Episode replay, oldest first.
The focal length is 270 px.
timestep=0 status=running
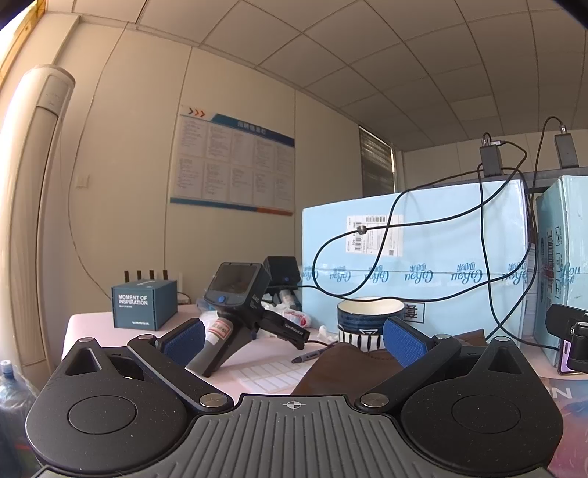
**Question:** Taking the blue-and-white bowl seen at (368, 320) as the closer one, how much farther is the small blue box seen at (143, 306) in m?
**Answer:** 0.13 m

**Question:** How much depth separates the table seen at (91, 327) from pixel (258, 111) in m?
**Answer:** 1.74 m

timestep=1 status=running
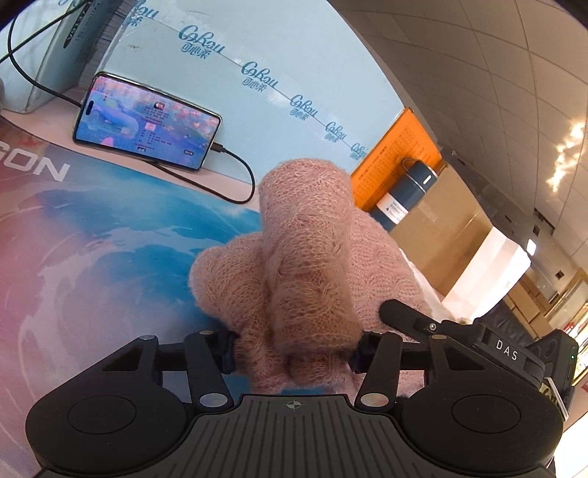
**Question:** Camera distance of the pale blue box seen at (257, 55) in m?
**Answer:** 0.25 m

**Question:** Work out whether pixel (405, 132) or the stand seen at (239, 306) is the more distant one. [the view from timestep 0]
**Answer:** pixel (405, 132)

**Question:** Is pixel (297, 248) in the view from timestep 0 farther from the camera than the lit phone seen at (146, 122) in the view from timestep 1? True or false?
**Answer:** true

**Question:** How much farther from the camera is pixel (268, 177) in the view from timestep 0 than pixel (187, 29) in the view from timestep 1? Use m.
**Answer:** 2.12 m

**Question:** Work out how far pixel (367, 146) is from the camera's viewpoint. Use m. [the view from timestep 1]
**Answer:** 0.48 m

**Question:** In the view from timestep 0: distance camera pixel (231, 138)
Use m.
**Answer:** 2.04 m

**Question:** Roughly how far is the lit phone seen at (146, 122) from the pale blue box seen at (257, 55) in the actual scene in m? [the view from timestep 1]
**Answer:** 0.14 m

